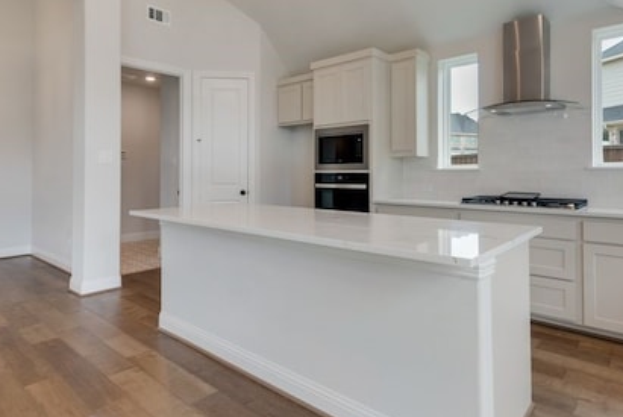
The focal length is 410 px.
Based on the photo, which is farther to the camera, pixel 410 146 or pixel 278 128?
pixel 278 128

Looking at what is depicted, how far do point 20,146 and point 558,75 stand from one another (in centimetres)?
620

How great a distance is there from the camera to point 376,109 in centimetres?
408

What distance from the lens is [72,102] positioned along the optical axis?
4.48 m

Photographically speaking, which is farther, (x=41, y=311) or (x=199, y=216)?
(x=41, y=311)

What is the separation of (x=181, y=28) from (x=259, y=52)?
3.19 ft

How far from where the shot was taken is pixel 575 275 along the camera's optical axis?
9.31ft

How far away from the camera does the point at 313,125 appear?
4.98 metres

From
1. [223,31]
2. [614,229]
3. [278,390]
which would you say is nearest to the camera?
[278,390]

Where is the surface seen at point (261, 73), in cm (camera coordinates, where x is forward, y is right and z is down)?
(523, -64, -177)

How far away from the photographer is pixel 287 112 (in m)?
5.30

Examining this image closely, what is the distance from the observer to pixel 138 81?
664 centimetres

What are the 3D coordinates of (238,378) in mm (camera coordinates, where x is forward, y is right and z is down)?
(2379, -392, 928)

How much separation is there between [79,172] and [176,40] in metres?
2.00

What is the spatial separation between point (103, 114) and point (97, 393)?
2.60 metres

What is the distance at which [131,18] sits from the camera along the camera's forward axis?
4.49 meters

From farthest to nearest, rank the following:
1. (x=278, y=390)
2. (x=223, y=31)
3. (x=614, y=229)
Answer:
1. (x=223, y=31)
2. (x=614, y=229)
3. (x=278, y=390)

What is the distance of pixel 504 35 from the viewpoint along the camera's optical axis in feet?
11.1

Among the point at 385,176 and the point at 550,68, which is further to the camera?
the point at 385,176

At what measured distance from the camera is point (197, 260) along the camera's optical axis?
275cm

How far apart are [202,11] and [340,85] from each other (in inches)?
83.0

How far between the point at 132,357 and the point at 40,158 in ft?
12.5

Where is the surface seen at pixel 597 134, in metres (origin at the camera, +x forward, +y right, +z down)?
(3.11, 2.33, -0.60)
